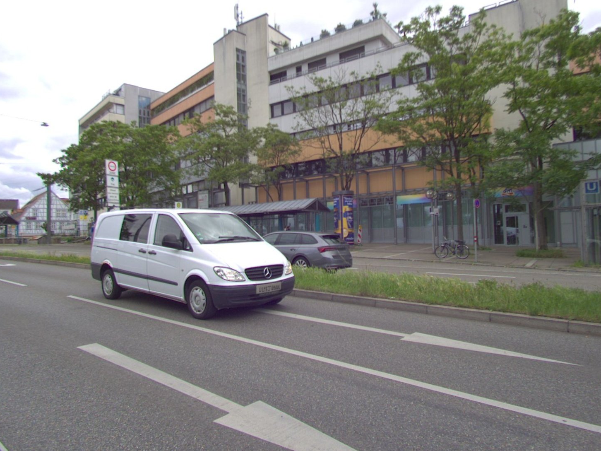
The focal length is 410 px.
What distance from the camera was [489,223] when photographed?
3216 cm

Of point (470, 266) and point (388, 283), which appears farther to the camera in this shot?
point (470, 266)

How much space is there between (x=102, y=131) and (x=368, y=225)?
95.7 feet

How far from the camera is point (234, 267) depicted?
7.39 meters

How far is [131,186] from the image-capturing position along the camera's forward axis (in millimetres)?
42667

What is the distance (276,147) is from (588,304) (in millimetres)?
35069

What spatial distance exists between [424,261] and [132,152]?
32.9 m

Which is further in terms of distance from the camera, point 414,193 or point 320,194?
point 320,194

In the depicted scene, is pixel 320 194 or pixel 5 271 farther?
pixel 320 194

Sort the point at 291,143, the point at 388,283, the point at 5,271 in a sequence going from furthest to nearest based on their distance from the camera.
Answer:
the point at 291,143
the point at 5,271
the point at 388,283

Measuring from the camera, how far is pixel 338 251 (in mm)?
11977

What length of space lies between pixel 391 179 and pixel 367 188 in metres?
2.28

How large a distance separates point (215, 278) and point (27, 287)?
7.10 meters

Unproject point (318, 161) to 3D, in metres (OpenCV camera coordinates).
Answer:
(1.78, -6.31, 41.59)

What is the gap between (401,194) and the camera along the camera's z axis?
119 ft

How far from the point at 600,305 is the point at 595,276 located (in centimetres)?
1052

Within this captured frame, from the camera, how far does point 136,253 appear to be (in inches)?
312

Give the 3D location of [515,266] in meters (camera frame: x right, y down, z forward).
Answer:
(9.25, 1.69, 17.99)

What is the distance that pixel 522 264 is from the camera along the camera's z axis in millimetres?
18202

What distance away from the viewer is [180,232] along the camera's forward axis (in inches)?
351

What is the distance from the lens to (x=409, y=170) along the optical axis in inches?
1415

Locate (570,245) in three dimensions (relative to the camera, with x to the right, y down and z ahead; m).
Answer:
(18.97, 1.34, 29.29)

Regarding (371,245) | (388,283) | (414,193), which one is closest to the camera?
(388,283)
